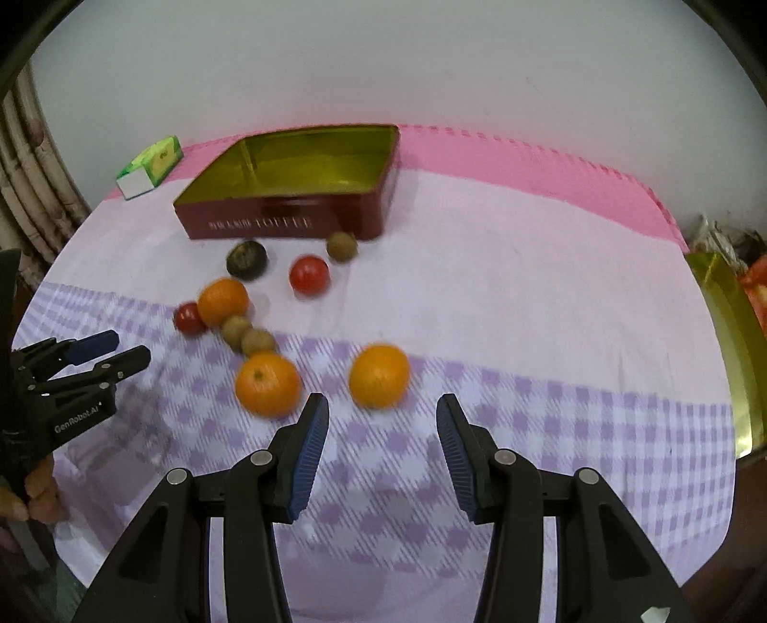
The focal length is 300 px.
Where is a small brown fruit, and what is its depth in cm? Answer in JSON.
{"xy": [342, 246], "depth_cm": 23.4}
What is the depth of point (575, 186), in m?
0.319
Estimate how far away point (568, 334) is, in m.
0.203
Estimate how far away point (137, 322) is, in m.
0.224
